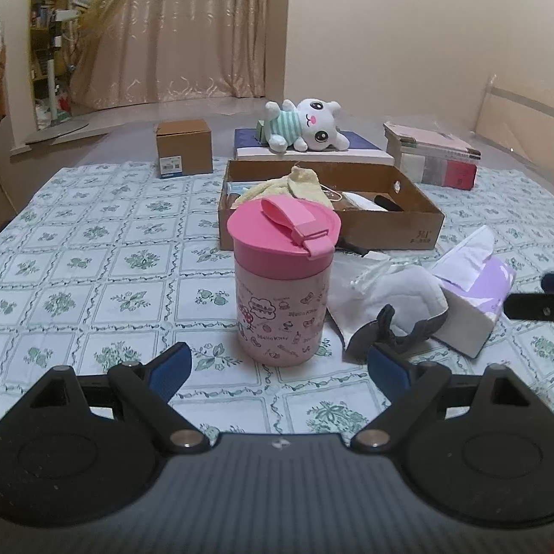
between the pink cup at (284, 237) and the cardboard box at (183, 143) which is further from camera cardboard box
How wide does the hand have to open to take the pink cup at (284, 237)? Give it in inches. 3.0
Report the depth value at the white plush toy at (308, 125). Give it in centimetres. 62.1
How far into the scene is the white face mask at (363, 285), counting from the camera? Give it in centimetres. 31.6
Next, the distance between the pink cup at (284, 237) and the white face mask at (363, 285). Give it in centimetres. 12.4
